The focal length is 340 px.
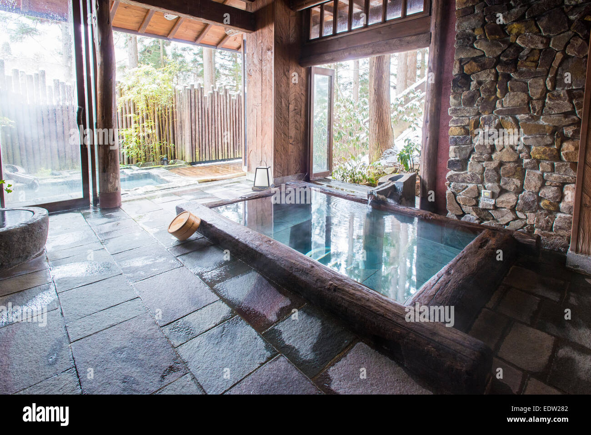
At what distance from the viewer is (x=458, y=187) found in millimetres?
4090

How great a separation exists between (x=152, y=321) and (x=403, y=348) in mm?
1528

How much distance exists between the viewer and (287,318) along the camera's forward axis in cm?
223

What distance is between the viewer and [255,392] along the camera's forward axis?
1.62 m

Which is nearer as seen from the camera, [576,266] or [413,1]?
[576,266]

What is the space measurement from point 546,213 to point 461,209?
0.87 m

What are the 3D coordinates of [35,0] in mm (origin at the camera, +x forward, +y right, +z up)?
(4129, -3144, 2625)

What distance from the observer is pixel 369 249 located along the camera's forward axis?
141 inches

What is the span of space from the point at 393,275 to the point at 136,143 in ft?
25.6

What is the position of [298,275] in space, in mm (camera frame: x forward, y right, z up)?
(2436, 18, -411)

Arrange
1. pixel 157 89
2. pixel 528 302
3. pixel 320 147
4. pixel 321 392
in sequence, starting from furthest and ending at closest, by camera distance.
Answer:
pixel 157 89 → pixel 320 147 → pixel 528 302 → pixel 321 392

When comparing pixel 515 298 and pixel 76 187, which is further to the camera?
pixel 76 187

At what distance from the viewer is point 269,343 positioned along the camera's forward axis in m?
1.98

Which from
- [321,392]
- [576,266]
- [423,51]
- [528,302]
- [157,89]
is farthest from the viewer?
[423,51]

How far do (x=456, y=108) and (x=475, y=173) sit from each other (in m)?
0.78

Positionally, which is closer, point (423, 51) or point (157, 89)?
point (157, 89)

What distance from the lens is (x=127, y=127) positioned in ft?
28.3

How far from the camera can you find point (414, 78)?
1491cm

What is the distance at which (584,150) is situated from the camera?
2689 millimetres

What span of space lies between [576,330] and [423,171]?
8.75 ft

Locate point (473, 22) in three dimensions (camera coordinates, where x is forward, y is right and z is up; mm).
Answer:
(3699, 1926, 2106)

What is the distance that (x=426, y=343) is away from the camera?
5.51 feet

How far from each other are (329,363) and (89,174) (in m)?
4.52
